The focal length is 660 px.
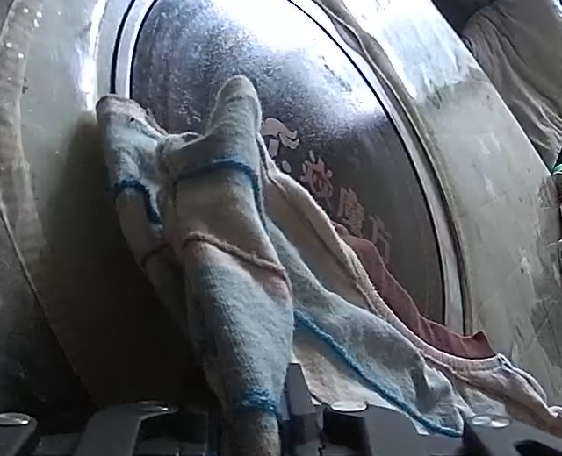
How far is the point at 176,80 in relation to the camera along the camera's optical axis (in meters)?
0.24

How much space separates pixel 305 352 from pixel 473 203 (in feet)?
0.94

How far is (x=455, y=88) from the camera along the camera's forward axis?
0.51 m

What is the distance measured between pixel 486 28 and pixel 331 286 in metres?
1.94

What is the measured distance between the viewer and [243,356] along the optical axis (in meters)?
0.13

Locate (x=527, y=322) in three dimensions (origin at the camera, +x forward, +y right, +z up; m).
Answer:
(0.462, 0.184, -0.070)

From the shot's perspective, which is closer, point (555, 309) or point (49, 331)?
point (49, 331)

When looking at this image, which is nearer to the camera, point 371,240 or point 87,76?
point 87,76

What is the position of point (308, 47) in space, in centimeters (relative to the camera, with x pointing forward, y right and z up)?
(33.4, 1.5, 9.4)

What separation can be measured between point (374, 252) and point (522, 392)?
131mm

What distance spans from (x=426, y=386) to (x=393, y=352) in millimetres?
36

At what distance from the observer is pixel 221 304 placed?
13.4cm

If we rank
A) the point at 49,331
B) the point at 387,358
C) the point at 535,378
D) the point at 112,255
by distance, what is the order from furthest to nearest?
1. the point at 535,378
2. the point at 387,358
3. the point at 112,255
4. the point at 49,331

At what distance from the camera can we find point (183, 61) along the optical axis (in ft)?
0.80

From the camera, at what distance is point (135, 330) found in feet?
0.59

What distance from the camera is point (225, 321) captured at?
132 millimetres

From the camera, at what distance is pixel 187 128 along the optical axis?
9.17 inches

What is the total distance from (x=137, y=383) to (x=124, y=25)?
0.418ft

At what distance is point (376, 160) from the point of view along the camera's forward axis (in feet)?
1.16

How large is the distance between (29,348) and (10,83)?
0.250ft

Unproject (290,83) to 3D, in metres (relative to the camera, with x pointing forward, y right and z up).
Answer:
(0.304, 0.005, 0.068)

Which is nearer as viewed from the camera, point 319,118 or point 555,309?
point 319,118

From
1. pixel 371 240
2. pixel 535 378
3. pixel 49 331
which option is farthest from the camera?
pixel 535 378
